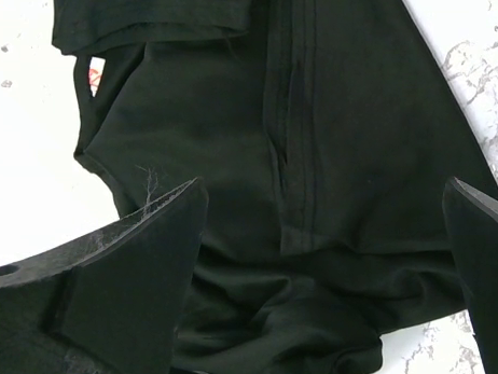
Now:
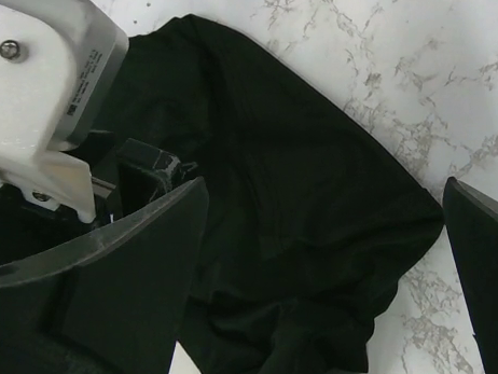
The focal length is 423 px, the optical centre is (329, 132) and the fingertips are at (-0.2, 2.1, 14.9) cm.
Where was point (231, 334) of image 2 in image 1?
[208, 285]
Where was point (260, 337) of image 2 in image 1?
[245, 300]
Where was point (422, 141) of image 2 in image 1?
out of view
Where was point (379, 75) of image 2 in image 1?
out of view
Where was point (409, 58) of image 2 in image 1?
out of view
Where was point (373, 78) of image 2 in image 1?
out of view
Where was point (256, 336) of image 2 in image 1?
[241, 298]
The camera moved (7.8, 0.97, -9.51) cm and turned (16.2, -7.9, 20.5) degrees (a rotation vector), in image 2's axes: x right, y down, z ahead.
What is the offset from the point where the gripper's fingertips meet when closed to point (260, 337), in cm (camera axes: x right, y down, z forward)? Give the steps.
Same point in image 1: (245, 300)
Lens distortion: small
With the camera's turn undone = (245, 300) rotated by (-16.2, 7.9, -20.5) degrees = (392, 469)
Shift in x = 392 - 260 = 132 px
Pixels from centre = 392 - 329 = 63 px
Depth = (focal length * move right - pixels from centre * move ahead) / shift = (423 * 7.8 - 63 * (-9.51)) / 132 = (3299.4 - (-599.13)) / 132 = 3898.53 / 132 = 29.5 cm
Right of the camera: about -4.8 cm
Down from the camera: about 14.5 cm
Offset = (right, down, depth) - fingertips = (-4.8, 14.5, 29.5) - (-0.2, 2.1, 14.9) = (-4.6, 12.4, 14.6) cm
Between the fingers? no
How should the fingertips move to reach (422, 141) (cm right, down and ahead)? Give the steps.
Same point in image 1: out of view, so can't triangulate
Depth by eye: about 29.5 cm
Right of the camera = (x - centre x) * depth / focal length = (422 - 329) * 29.5 / 423 = 6.5 cm
Down from the camera = (y - centre y) * depth / focal length = (141 - 132) * 29.5 / 423 = 0.6 cm
Offset = (right, down, depth) - fingertips = (6.5, 0.6, 29.5) - (-0.2, 2.1, 14.9) = (6.7, -1.5, 14.6) cm
Between the fingers? no
